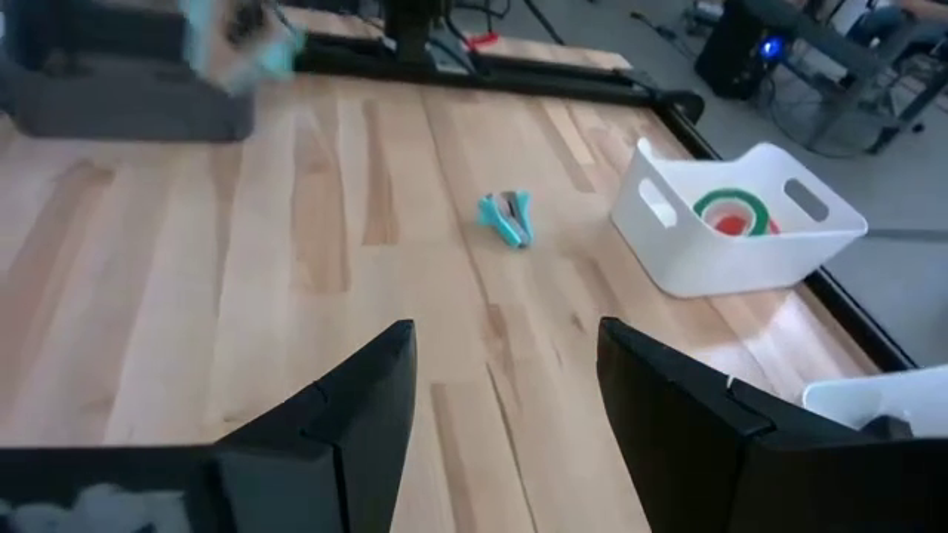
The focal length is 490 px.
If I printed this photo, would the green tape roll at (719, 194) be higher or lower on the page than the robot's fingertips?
Higher.

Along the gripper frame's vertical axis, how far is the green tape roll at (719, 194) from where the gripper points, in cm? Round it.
4 centimeters down.

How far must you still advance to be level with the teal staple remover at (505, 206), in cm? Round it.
Roughly 33 centimeters.

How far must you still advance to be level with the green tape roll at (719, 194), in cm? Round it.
Roughly 33 centimeters.

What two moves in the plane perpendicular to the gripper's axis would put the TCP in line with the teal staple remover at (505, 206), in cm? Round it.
2 centimeters right, 5 centimeters down.

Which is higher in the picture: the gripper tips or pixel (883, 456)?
The gripper tips.

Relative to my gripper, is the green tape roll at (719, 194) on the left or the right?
Right.

